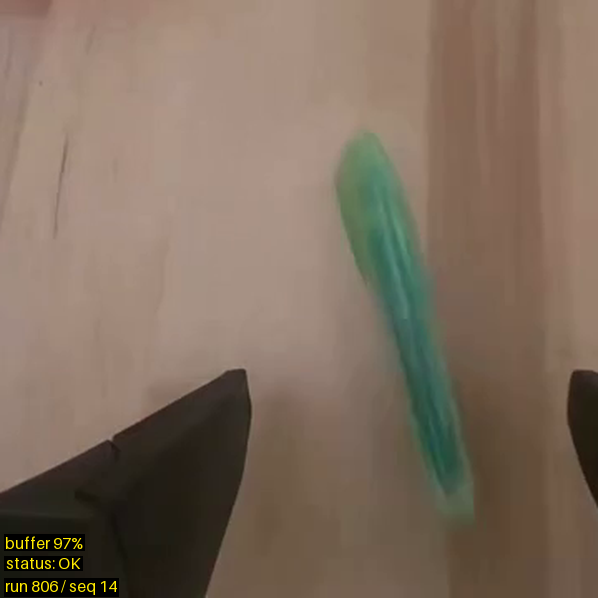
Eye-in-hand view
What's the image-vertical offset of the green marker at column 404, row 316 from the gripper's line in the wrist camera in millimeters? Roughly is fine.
up by 8 millimetres
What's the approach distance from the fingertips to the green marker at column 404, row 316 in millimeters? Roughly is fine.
22 millimetres
